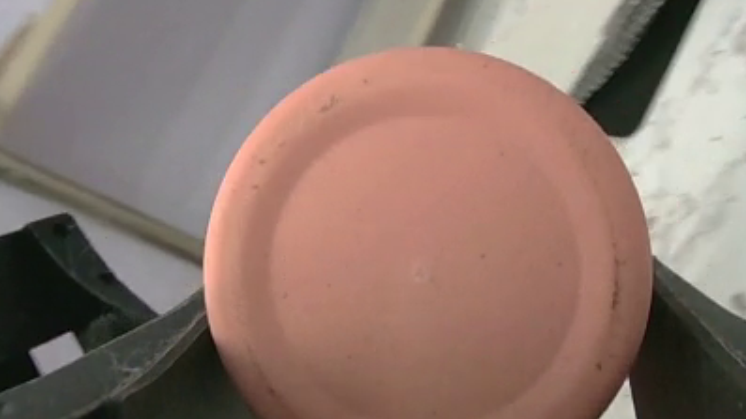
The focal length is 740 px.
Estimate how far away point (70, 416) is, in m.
0.07
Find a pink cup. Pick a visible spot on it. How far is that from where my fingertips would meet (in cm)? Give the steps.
Where the fingertips would meet: at (453, 268), depth ≈ 14.9 cm
Pink cup: at (429, 267), depth ≈ 9.6 cm
Forward = object depth − fingertip depth = 9.6 − 14.9 = -5.3 cm
Right of the fingertips ≈ -0.2 cm
Down from the fingertips ≈ -0.7 cm
Total distance = √(forward² + right² + down²) = √((-5.3)² + (-0.2)² + (-0.7)²) = 5.3 cm
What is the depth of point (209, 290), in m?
0.10
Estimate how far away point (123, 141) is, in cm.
78.6
